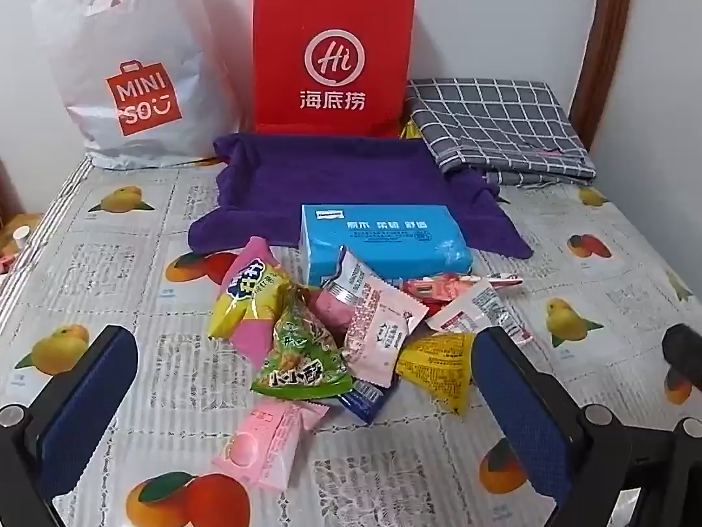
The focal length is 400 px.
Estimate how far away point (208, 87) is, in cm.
52.1
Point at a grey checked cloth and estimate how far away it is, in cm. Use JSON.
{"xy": [506, 128], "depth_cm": 62.7}
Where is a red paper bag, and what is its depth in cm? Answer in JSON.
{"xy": [332, 40], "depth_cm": 51.7}
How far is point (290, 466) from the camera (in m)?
0.224
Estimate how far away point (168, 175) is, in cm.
55.1
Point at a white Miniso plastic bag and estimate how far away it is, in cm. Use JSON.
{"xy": [125, 34], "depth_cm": 43.2}
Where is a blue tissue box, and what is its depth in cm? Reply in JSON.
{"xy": [401, 240], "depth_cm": 35.7}
